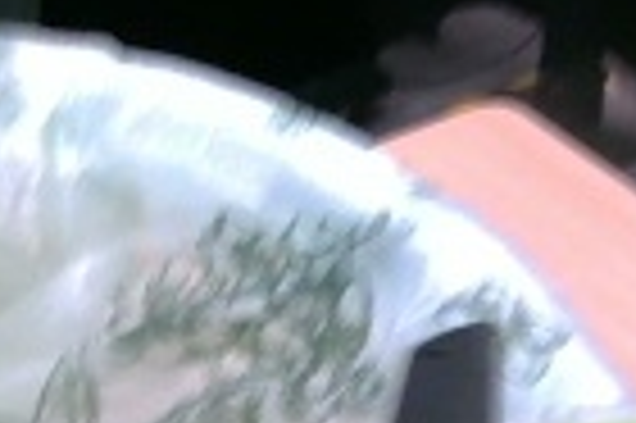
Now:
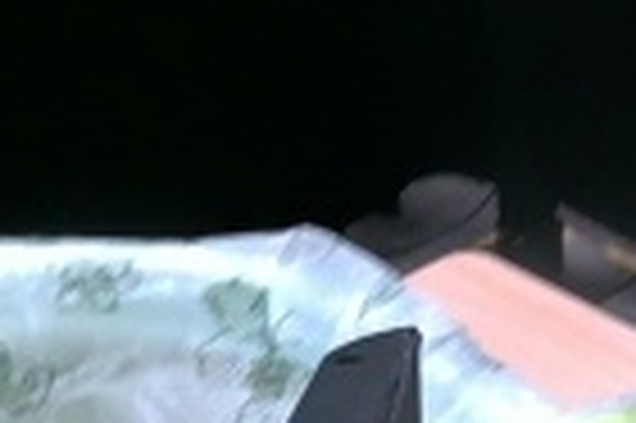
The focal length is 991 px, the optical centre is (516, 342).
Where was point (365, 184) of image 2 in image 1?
[406, 7]
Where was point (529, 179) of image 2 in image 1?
[576, 25]
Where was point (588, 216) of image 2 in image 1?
[634, 68]
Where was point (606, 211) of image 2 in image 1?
out of view
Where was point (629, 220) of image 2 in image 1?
out of view
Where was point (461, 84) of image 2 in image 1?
out of view
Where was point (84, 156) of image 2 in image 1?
out of view
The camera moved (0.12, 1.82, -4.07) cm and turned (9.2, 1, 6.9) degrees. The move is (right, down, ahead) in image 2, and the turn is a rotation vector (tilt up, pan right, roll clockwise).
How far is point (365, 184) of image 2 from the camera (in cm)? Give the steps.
Match in image 1: (406, 7)
Lens distortion: small
Without the rotation = (406, 7) rotated by (-9.2, -1, -6.9) degrees = (364, 191)
Parallax in y = 191 − 184 = 7 px, too small to triangulate
Estimated depth ≈ 184.6 cm
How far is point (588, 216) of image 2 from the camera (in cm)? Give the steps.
Match in image 1: (634, 68)
Lens distortion: small
Without the rotation = (634, 68) rotated by (-9.2, -1, -6.9) degrees = (590, 223)
Parallax in y = 223 − 216 = 7 px, too small to triangulate
Estimated depth ≈ 176.5 cm
